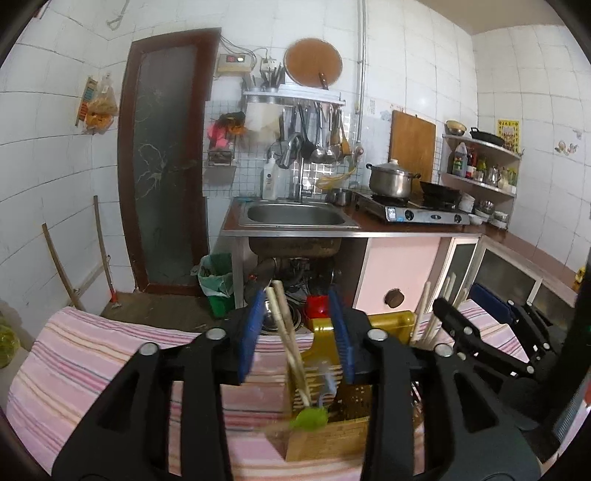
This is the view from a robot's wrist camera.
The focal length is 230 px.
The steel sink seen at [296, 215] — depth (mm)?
1111 millimeters

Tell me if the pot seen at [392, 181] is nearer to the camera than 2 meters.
yep

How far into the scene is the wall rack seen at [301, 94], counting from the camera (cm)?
115.3 centimeters

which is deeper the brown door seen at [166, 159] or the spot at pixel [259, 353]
the brown door seen at [166, 159]

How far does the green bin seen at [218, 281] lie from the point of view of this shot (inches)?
43.5 inches

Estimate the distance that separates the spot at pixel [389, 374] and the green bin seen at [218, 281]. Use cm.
114.8 centimeters

